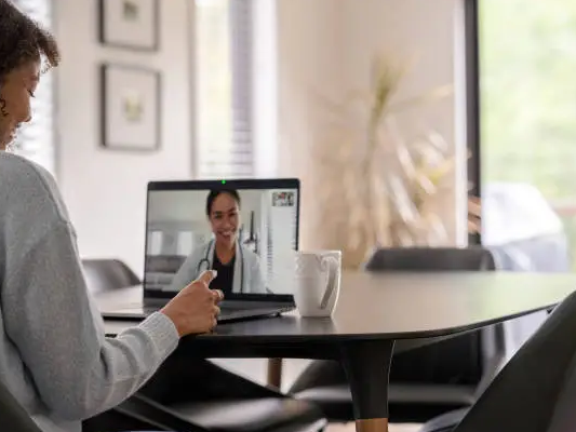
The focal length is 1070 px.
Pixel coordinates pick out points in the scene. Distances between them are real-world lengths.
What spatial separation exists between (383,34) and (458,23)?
1.37 feet

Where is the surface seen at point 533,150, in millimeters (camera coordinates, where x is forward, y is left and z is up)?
(5614, -1284, 342)

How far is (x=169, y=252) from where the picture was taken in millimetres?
2051

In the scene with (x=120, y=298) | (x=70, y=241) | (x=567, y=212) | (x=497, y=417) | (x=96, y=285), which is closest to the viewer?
(x=70, y=241)

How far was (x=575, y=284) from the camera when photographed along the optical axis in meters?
2.57

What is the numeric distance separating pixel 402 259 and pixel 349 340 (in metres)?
1.75

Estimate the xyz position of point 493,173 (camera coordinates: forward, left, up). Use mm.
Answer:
(5744, -1100, 229)

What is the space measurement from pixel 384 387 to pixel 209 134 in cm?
363

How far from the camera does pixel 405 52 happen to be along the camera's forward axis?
575cm

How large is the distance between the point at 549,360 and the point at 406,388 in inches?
46.3

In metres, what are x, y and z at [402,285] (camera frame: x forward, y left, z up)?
(2.58, -0.28, -0.17)

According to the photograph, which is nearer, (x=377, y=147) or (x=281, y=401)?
(x=281, y=401)

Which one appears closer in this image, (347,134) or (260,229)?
(260,229)

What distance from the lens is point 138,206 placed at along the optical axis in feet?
15.1

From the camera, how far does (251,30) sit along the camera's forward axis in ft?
18.0

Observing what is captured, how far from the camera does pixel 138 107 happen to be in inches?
181

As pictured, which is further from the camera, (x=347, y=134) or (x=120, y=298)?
(x=347, y=134)

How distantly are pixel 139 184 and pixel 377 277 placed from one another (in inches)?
77.3

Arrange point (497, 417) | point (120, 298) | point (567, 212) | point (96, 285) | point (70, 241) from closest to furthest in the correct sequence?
1. point (70, 241)
2. point (497, 417)
3. point (120, 298)
4. point (96, 285)
5. point (567, 212)

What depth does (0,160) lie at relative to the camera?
1.37 metres

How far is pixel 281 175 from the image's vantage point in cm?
540

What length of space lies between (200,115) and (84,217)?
3.12ft

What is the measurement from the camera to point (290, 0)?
219 inches
